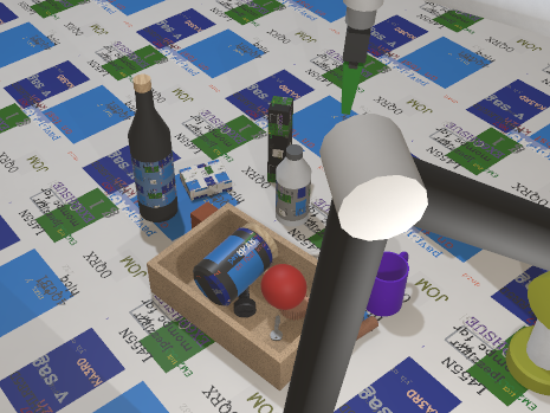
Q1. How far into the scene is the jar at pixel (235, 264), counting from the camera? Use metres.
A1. 1.25 m

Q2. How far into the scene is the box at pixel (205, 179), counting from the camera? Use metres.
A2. 1.52 m

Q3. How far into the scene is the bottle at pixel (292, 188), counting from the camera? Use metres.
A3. 1.40 m

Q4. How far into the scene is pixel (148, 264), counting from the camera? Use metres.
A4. 1.29 m

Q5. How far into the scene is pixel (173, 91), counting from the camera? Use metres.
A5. 1.78 m

